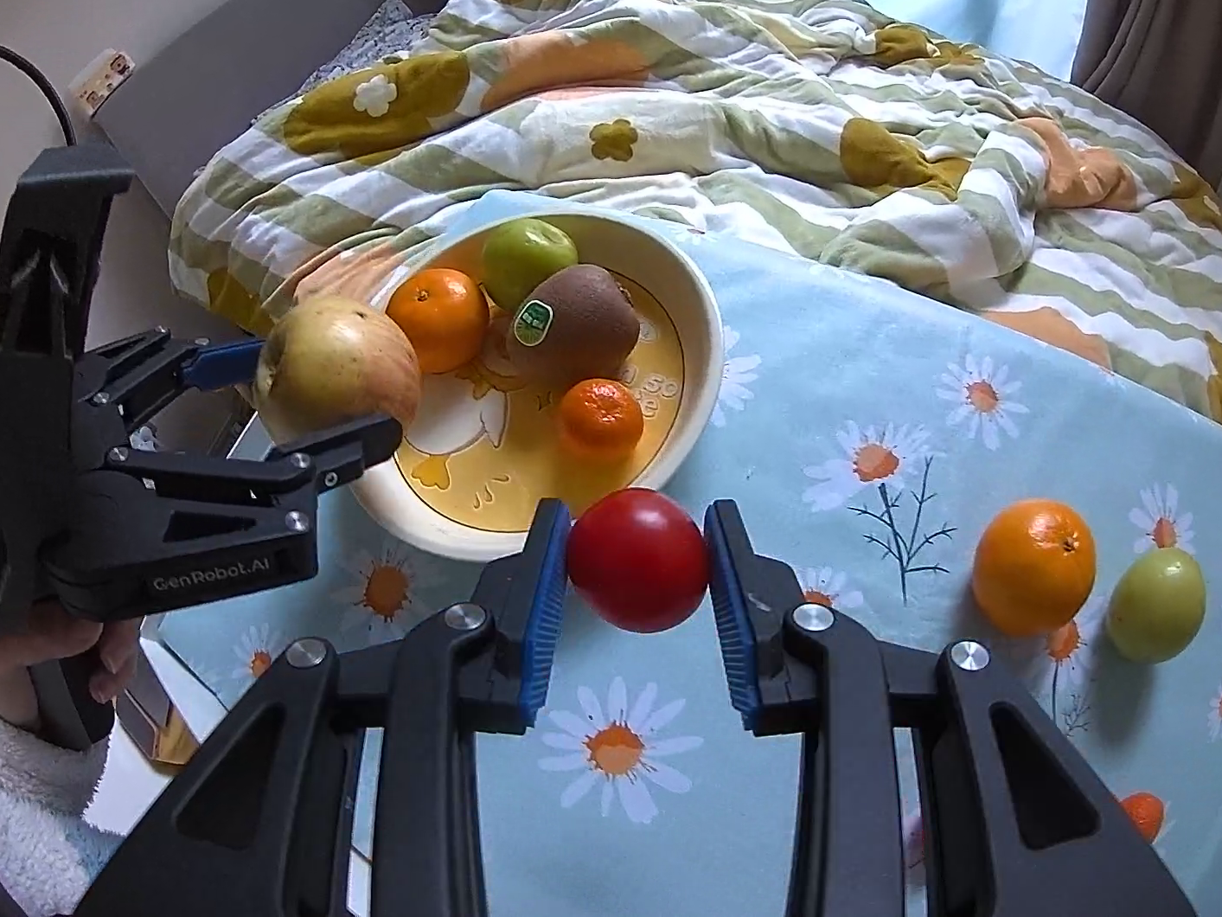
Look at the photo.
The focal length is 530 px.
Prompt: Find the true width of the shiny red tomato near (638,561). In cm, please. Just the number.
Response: 3.3

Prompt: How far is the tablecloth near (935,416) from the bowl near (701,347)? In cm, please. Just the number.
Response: 12.3

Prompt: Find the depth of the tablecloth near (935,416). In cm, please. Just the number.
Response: 23.3

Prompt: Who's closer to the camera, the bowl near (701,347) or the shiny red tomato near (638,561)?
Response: shiny red tomato

